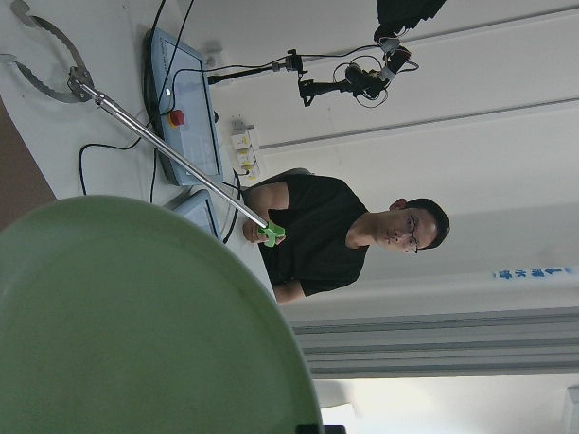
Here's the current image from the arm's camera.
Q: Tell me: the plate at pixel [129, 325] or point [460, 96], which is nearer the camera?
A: plate at pixel [129, 325]
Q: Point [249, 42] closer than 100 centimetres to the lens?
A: no
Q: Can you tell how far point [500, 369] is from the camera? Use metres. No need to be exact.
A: 0.42
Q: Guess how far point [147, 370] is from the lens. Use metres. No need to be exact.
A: 0.20
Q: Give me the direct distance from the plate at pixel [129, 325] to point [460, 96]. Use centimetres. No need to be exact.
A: 236
